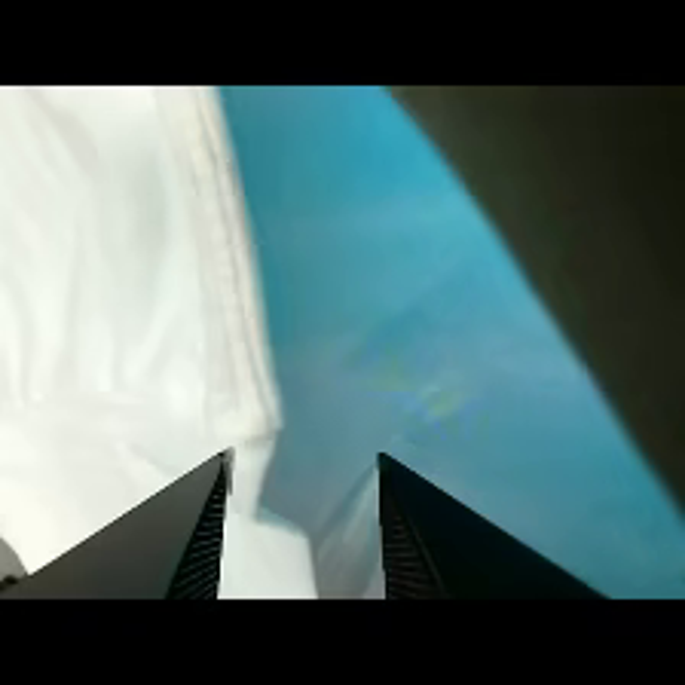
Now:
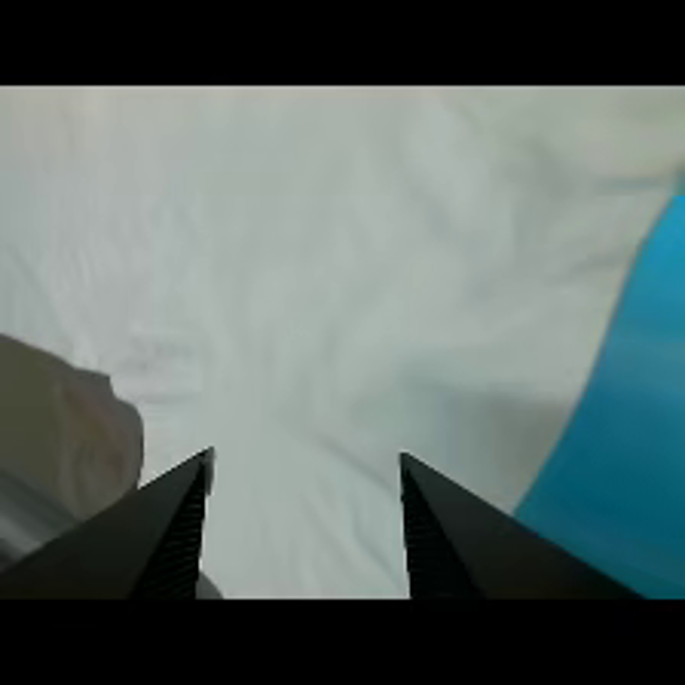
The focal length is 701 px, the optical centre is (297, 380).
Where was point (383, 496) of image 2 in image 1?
[101, 354]
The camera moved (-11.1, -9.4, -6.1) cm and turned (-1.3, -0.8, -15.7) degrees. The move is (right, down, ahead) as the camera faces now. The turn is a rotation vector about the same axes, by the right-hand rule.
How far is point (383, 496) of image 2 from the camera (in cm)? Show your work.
In image 1: (101, 354)
Lens distortion: small
Corrected for the turn = (101, 354) rotated by (1.3, 0.8, 15.7) degrees = (127, 288)
Parallax in x = 127 - 383 = -256 px
Pixels from centre = 127 - 297 = -170 px
Depth = (focal length * move right - pixels from centre * move ahead) / parallax = (701 * (-11.1) - (-170) * (-6.1)) / (-256) = (-7781.1 - 1037) / (-256) = -8818.1 / (-256) = 34.4 cm
